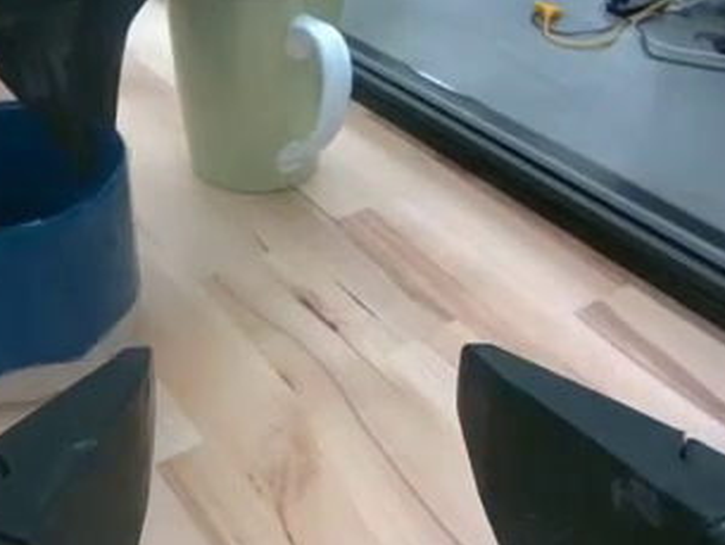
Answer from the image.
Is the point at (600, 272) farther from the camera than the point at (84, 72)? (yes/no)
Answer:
Yes
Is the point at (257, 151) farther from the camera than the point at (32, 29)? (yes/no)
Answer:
Yes
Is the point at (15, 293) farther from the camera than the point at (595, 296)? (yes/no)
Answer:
No
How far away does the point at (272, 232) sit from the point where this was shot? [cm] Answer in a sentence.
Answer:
The image puts the point at (272, 232) at a depth of 40.1 cm.
